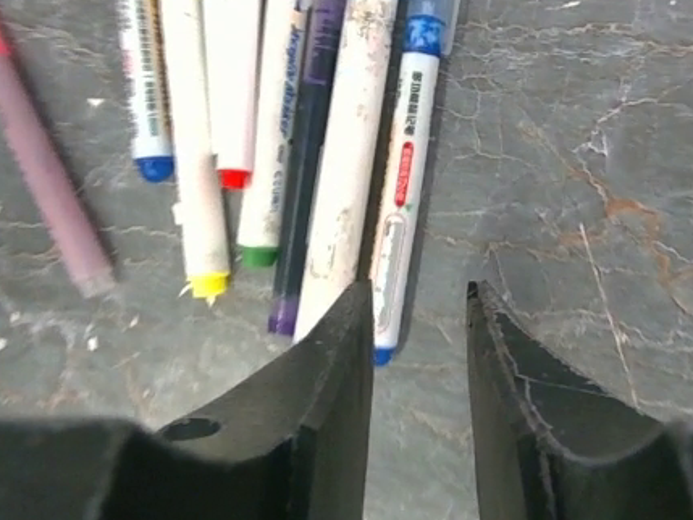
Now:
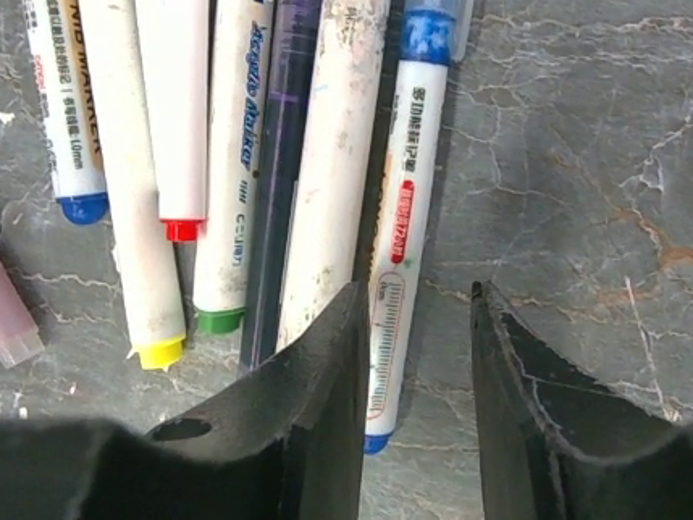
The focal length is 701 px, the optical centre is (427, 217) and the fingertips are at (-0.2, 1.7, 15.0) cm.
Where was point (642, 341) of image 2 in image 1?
[594, 275]
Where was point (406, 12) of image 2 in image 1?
[407, 17]
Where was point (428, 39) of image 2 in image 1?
[424, 36]
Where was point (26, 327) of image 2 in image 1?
[101, 267]
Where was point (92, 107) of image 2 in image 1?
[166, 90]
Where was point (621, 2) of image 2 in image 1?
[570, 12]
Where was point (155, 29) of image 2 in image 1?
[218, 31]
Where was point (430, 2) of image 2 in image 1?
[426, 9]
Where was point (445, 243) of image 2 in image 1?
[438, 197]
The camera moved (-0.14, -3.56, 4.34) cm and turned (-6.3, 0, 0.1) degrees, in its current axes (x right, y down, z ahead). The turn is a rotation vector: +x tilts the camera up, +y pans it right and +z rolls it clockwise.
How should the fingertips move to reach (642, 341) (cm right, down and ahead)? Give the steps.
In image 1: (594, 275)
Lens distortion: small
With the camera's turn undone = (594, 275) rotated by (6.3, 0, -0.1) degrees = (594, 197)
Disparity in y = 197 − 341 = -144 px
Pixels from centre = 197 − 217 = -20 px
Depth = (focal length × move down − pixels from centre × move ahead) / disparity = (701 × (-3.56) − (-20) × 4.34) / (-144) = (-2495.56 − (-86.8)) / (-144) = -2408.76 / (-144) = 16.7 cm
Right of the camera = (x − centre x) × depth / focal length = (642 − 427) × 16.7 / 701 = 5.1 cm
Down from the camera = (y − centre y) × depth / focal length = (341 − 217) × 16.7 / 701 = 3.0 cm
From the fingertips = (right, down, depth) − fingertips = (5.1, 3.0, 16.7) − (-0.2, 1.7, 15.0) = (5.3, 1.3, 1.7) cm
Is that point where the fingertips would close? no
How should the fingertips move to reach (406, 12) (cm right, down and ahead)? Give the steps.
In image 1: (407, 17)
Lens distortion: small
With the camera's turn undone = (407, 17) rotated by (6.3, 0, -0.1) degrees = (406, -69)
Disparity in y = -69 − 12 = -81 px
Pixels from centre = -69 − 217 = -286 px
Depth = (focal length × move down − pixels from centre × move ahead) / disparity = (701 × (-3.56) − (-286) × 4.34) / (-81) = (-2495.56 − (-1241.24)) / (-81) = -1254.32 / (-81) = 15.5 cm
Right of the camera = (x − centre x) × depth / focal length = (406 − 427) × 15.5 / 701 = -0.5 cm
Down from the camera = (y − centre y) × depth / focal length = (12 − 217) × 15.5 / 701 = -4.5 cm
From the fingertips = (right, down, depth) − fingertips = (-0.5, -4.5, 15.5) − (-0.2, 1.7, 15.0) = (-0.3, -6.2, 0.5) cm
Is that point where the fingertips would close? no
